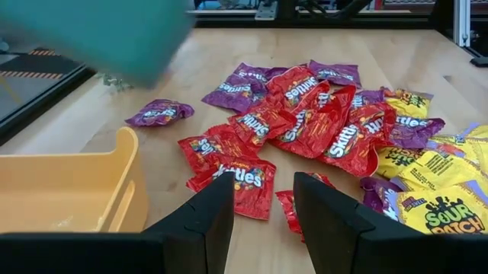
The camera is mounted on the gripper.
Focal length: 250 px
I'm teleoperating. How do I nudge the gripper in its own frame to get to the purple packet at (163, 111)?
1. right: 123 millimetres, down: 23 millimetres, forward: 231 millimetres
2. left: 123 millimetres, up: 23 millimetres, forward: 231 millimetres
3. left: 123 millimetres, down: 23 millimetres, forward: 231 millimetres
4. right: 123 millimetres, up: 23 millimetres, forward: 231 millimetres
3
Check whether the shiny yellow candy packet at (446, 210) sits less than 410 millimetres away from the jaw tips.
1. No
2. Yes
2
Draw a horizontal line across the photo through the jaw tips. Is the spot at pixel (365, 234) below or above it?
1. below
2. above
1
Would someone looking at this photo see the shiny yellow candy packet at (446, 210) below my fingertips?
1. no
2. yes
2
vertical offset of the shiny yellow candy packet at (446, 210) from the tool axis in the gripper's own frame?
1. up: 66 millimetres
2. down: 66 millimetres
2
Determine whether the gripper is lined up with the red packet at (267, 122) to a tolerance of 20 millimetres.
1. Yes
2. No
2
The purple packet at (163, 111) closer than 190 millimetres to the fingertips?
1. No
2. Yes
1
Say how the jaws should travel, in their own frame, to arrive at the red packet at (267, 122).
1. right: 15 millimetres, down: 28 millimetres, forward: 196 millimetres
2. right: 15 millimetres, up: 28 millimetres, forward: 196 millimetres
1
